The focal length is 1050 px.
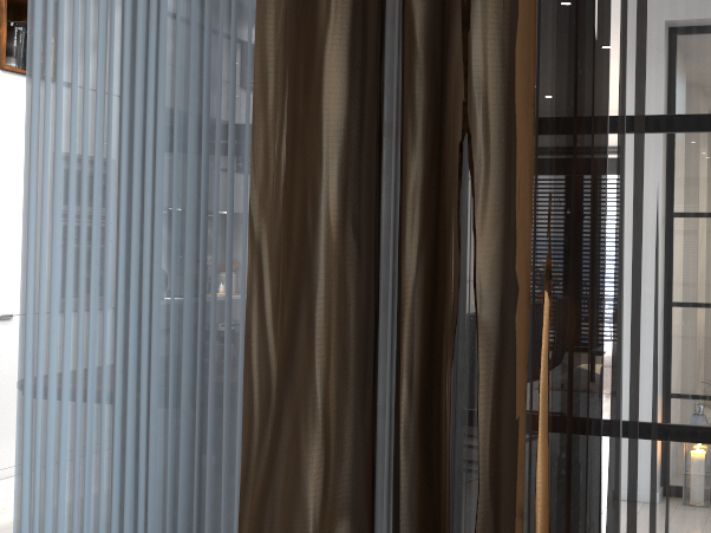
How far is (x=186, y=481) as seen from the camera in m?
1.76

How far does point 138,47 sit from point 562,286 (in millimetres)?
818

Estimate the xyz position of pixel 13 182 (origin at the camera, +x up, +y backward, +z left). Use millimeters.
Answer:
(497, -6369, 2004)

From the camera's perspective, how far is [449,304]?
1.50m

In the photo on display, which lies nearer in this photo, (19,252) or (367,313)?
(367,313)

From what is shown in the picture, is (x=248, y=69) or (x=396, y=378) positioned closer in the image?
(x=396, y=378)

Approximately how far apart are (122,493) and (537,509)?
0.74 meters

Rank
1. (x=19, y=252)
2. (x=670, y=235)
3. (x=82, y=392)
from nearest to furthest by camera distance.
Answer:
1. (x=670, y=235)
2. (x=82, y=392)
3. (x=19, y=252)

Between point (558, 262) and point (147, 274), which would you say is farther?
point (147, 274)

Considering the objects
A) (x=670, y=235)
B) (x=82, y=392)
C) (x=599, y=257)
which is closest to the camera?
(x=599, y=257)

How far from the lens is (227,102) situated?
174 cm

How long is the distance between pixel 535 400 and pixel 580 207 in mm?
288

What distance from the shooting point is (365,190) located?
1.56m

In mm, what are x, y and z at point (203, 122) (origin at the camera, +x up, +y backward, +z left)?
(236, -1738, 247)

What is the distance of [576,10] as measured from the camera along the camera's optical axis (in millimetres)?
1487

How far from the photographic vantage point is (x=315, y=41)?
1532 mm

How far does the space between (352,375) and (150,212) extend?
0.48 metres

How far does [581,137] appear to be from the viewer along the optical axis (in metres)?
1.49

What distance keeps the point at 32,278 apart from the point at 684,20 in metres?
1.20

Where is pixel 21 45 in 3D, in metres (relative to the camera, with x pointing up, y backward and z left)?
(1.32, -6.40, 1.97)

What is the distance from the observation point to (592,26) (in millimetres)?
1507

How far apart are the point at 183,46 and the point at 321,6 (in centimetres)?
33

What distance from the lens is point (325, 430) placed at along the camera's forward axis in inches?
60.4
